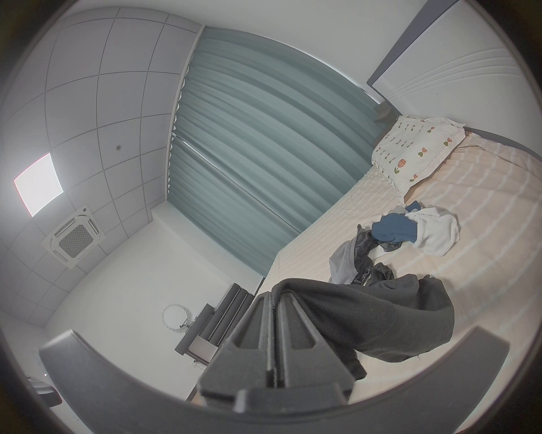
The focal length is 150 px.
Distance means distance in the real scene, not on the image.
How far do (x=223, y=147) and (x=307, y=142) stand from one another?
3.474 ft

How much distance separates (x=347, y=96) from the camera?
3.256 ft

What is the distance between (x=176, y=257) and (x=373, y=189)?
3417mm

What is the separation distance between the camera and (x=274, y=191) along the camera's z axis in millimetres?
1806

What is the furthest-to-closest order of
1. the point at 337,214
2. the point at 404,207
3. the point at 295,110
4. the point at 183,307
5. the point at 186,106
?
the point at 183,307 → the point at 186,106 → the point at 295,110 → the point at 337,214 → the point at 404,207

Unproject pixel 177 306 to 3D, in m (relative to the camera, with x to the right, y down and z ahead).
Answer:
(-1.743, 1.669, 2.194)

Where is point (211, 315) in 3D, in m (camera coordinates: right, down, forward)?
(-1.037, 1.710, 2.159)

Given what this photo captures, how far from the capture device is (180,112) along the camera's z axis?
5.411ft

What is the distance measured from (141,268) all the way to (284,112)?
353.0cm

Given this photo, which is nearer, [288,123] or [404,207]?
[404,207]

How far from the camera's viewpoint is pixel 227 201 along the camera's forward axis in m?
2.210

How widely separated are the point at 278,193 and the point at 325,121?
96.3 centimetres

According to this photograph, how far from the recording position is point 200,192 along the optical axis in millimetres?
2368

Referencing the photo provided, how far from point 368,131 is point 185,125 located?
2.341m

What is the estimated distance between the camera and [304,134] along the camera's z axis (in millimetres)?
1324

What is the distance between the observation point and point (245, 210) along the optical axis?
7.124 ft

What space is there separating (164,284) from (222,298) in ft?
3.939

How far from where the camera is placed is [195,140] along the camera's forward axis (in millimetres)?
1816

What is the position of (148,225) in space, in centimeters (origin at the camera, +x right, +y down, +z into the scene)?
(-279.9, 18.3, 273.9)

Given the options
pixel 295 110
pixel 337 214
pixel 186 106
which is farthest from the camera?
pixel 186 106

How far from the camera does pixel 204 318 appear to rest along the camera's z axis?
2.046 m

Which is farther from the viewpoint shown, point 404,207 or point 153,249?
point 153,249
